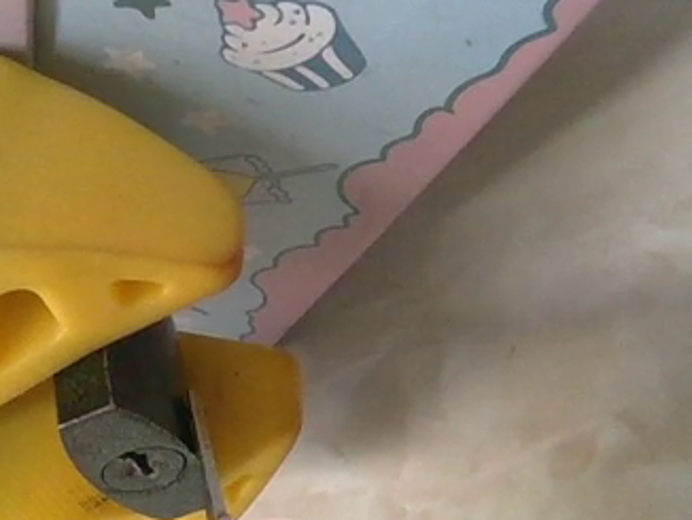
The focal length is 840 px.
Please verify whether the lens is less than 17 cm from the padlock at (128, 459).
Yep
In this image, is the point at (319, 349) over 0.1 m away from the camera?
Yep
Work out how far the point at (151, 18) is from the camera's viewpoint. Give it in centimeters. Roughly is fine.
9 cm
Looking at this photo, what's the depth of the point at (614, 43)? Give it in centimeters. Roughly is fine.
16 cm
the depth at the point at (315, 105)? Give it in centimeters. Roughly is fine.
10 cm
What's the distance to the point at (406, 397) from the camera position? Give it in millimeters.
175 mm
